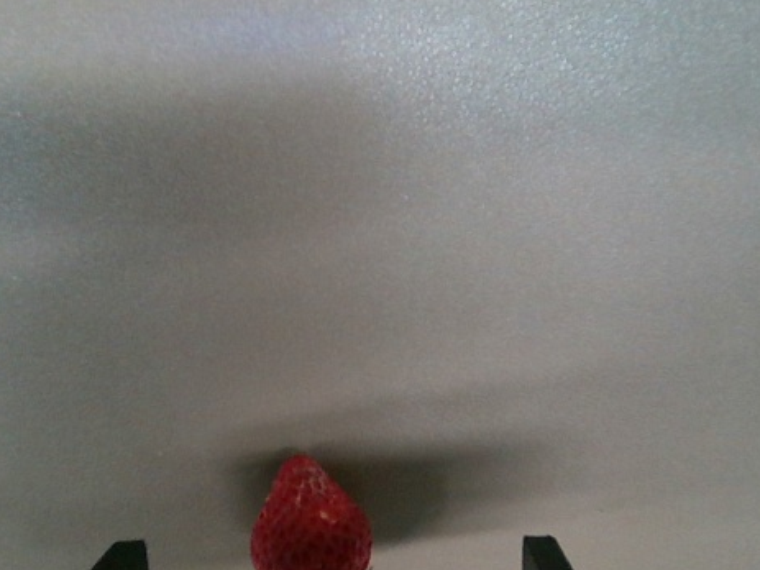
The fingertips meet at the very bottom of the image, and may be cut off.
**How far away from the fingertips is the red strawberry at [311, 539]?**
1.4 cm

